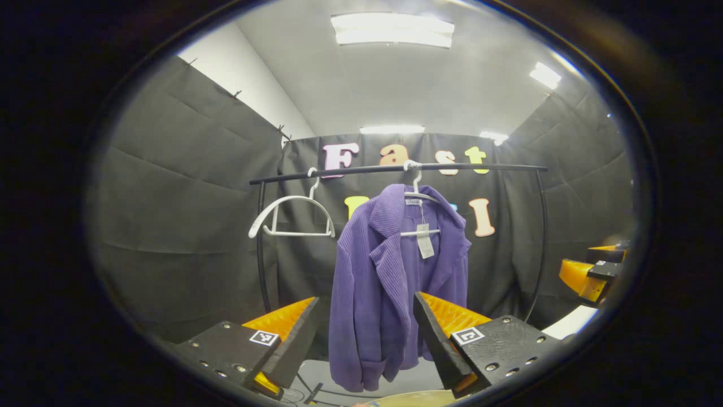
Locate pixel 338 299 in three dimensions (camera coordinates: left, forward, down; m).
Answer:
(0.038, 0.267, 0.182)

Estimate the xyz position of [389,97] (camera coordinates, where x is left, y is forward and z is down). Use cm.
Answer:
(-41.5, 221.1, -179.8)

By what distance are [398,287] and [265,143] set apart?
1.409 metres

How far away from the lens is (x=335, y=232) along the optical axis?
111.6 cm

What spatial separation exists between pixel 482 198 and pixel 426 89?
2.051 meters

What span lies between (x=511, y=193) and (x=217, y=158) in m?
1.840

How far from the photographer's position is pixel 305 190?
119.6 centimetres

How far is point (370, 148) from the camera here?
4.296ft

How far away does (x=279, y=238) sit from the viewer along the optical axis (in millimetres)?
1063

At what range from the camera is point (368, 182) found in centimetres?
115.1

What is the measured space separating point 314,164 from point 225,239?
2.836ft

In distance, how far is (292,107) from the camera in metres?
2.039

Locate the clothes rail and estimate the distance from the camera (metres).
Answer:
(396, 168), 0.437 metres

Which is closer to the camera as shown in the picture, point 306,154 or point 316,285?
point 316,285

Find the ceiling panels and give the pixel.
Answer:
[391, 29]

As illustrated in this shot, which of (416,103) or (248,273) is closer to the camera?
(248,273)

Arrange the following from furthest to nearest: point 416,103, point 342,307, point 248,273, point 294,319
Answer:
point 416,103
point 248,273
point 342,307
point 294,319

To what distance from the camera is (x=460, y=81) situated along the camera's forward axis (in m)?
1.589

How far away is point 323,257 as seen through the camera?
1.014m

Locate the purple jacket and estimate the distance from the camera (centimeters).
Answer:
(390, 282), 25.8 centimeters
